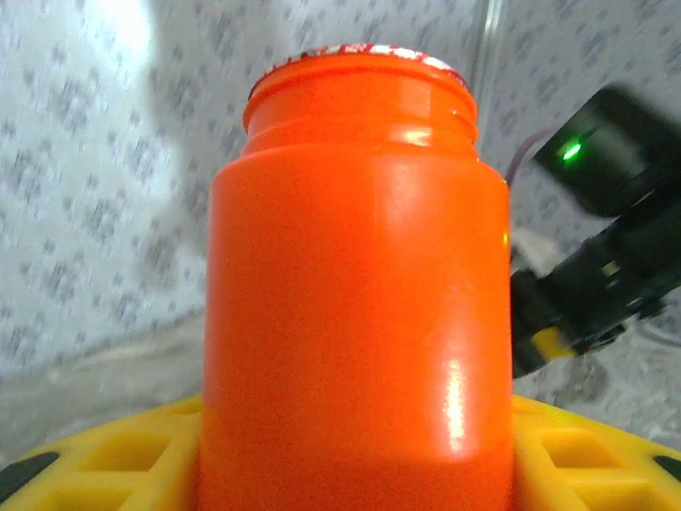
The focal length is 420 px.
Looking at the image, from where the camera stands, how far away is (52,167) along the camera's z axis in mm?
443

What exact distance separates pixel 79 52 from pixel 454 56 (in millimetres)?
598

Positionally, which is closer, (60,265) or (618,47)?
(60,265)

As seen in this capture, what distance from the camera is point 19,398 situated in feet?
1.51

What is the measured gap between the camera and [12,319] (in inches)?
18.57

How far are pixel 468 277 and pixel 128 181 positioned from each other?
52.6cm

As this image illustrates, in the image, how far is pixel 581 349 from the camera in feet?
0.96

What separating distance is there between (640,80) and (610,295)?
1.669 feet

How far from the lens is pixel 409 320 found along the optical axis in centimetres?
5.2

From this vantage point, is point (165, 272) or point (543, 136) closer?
point (165, 272)

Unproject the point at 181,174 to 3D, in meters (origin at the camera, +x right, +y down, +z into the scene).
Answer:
(-0.209, -0.105, 0.531)

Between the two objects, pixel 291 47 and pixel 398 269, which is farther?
pixel 291 47

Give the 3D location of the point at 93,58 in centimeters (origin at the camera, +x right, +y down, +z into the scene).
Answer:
(-26.3, -20.6, 43.0)

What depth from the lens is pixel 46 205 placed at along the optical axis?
45.2 centimetres

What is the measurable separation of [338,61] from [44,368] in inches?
23.42

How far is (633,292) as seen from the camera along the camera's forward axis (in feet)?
0.86

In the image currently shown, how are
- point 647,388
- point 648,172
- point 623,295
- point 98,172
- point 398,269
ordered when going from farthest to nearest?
1. point 647,388
2. point 98,172
3. point 623,295
4. point 648,172
5. point 398,269

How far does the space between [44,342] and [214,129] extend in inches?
13.16

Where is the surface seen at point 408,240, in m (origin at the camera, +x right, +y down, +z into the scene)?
(0.008, -0.002, 0.053)

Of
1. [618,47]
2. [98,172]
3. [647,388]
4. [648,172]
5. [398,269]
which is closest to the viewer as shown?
[398,269]

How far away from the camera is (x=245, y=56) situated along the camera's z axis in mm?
526

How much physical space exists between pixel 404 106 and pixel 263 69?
547 mm

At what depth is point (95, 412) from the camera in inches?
17.59
